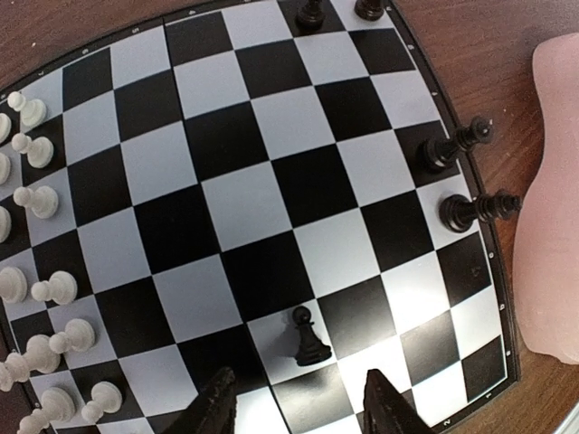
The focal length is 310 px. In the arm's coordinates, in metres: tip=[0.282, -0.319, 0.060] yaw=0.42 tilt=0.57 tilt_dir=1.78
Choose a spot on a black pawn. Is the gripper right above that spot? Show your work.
Black pawn: at (314, 352)
Going straight down, the gripper lands at: (293, 362)
Error right in the picture: about 0.009 m
Error up in the picture: about 0.006 m
Picture right, in the arm's axes = (cos(yaw), sin(yaw)) = (cos(0.42), sin(0.42)) = (0.913, 0.408)
Picture up, in the arm's axes = (-sin(yaw), cos(yaw)) = (-0.408, 0.913)
Move = error right * picture right + error up * picture up = 0.009 * (0.913, 0.408) + 0.006 * (-0.408, 0.913) = (0.006, 0.009) m
Goal = tip + move = (0.282, -0.319) + (0.006, 0.009) = (0.288, -0.310) m
Distance to move = sqrt(0.006^2 + 0.009^2) = 0.011 m
Lined up (within 0.02 m)? 0.011 < 0.02, so yes
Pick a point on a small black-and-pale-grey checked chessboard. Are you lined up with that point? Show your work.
Small black-and-pale-grey checked chessboard: at (240, 181)
Going straight down, the gripper lands at: (293, 362)
Error right in the picture: about -0.023 m
Error up in the picture: about 0.077 m
Picture right, in the arm's axes = (cos(yaw), sin(yaw)) = (cos(0.42), sin(0.42)) = (0.913, 0.408)
Picture up, in the arm's axes = (-sin(yaw), cos(yaw)) = (-0.408, 0.913)
Move = error right * picture right + error up * picture up = -0.023 * (0.913, 0.408) + 0.077 * (-0.408, 0.913) = (-0.052, 0.061) m
Goal = tip + move = (0.282, -0.319) + (-0.052, 0.061) = (0.230, -0.258) m
Distance to move = sqrt((-0.052)^2 + 0.061^2) = 0.080 m
Lined up (within 0.02 m)? 0.080 >= 0.02, so no
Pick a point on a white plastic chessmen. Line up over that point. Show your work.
White plastic chessmen: at (59, 289)
Going straight down, the gripper lands at: (293, 362)
Error right in the picture: about -0.105 m
Error up in the picture: about 0.026 m
Picture right, in the arm's axes = (cos(yaw), sin(yaw)) = (cos(0.42), sin(0.42)) = (0.913, 0.408)
Picture up, in the arm's axes = (-sin(yaw), cos(yaw)) = (-0.408, 0.913)
Move = error right * picture right + error up * picture up = -0.105 * (0.913, 0.408) + 0.026 * (-0.408, 0.913) = (-0.106, -0.019) m
Goal = tip + move = (0.282, -0.319) + (-0.106, -0.019) = (0.176, -0.338) m
Distance to move = sqrt((-0.106)^2 + (-0.019)^2) = 0.108 m
Lined up to begin with (within 0.02 m)? 0.108 >= 0.02, so no
